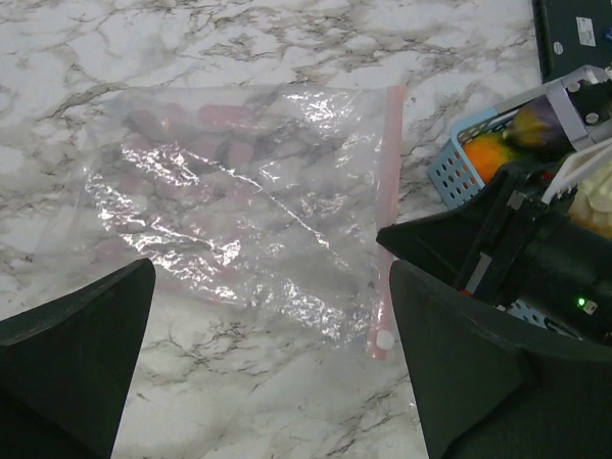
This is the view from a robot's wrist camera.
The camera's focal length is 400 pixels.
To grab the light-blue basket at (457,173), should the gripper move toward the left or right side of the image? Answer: right
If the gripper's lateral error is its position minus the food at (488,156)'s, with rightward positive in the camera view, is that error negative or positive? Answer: negative
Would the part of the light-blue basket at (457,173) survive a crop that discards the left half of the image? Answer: yes
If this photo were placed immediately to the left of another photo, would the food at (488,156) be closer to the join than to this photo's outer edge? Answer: yes
